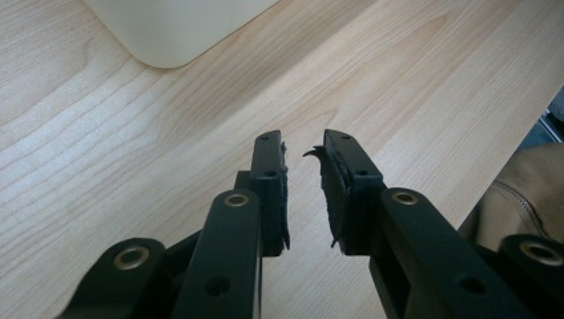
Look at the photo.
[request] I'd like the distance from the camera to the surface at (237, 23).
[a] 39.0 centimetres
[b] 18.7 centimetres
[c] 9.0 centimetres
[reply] [b]
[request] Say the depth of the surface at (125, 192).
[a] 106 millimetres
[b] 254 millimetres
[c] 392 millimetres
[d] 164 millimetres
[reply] [d]
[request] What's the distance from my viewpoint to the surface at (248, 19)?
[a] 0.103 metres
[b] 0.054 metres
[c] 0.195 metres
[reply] [c]
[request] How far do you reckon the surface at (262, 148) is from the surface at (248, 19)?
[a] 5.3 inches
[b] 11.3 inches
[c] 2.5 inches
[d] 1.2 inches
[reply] [a]
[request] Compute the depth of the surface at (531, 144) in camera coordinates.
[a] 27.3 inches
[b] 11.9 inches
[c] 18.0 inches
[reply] [b]
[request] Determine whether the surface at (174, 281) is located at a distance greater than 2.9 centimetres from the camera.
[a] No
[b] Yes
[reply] [b]
